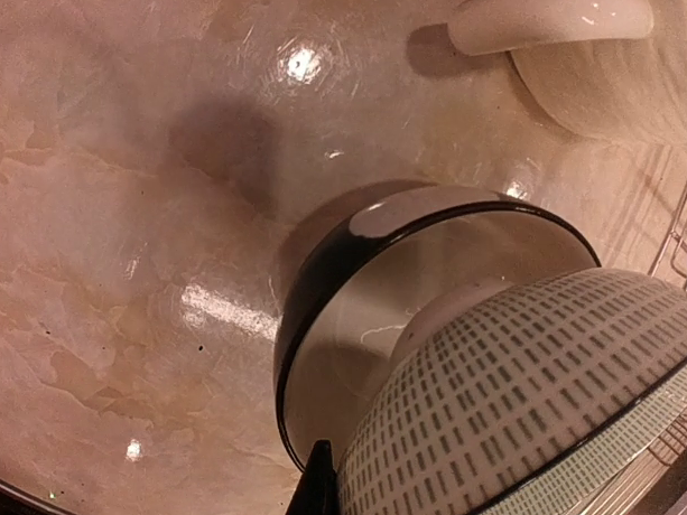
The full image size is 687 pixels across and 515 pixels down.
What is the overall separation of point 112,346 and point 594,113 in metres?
0.213

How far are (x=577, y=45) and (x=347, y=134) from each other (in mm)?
85

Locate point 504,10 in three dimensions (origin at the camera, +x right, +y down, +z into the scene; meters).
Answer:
(0.040, -0.061, 0.079)

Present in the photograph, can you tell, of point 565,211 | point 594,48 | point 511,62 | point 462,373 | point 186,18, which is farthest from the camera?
point 565,211

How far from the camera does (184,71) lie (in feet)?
0.389

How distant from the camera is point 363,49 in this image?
127 mm

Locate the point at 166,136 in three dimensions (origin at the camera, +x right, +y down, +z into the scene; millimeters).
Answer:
(-62, -43, 125)

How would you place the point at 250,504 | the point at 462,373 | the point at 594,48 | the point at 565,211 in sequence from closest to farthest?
the point at 462,373, the point at 594,48, the point at 565,211, the point at 250,504

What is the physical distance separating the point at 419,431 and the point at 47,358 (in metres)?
0.172

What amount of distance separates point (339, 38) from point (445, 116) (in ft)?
0.163

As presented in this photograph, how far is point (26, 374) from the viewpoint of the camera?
145 millimetres

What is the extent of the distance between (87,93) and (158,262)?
0.230 feet

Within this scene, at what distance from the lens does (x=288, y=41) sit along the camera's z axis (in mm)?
122

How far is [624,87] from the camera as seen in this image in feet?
0.300

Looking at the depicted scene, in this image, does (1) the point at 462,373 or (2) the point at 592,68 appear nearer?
(1) the point at 462,373

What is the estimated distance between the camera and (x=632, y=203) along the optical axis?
17.5 centimetres

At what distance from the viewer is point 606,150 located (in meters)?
0.161

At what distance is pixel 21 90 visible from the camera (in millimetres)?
105

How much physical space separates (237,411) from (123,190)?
0.111 m

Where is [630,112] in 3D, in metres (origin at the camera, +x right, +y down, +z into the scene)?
(0.093, -0.047, 0.099)

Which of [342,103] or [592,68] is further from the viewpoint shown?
[342,103]

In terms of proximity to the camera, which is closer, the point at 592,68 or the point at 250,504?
the point at 592,68

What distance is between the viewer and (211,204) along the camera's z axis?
5.40 inches
